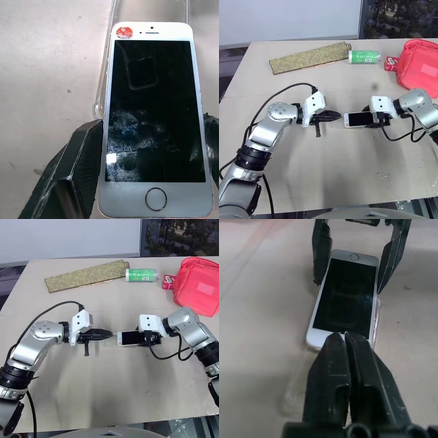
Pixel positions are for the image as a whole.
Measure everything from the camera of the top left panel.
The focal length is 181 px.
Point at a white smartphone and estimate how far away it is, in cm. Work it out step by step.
Location: (153, 114)
Edges: (103, 119), (202, 120)
Span in the image = √((202 - 103)² + (120 - 119)²) = 99 px
True span ≈ 5.1 cm
Depth = focal length × true span / span in the image = 181 × 5.1 / 99 = 9.3 cm
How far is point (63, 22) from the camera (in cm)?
13.1
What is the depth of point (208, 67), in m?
0.125
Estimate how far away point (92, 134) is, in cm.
7.7
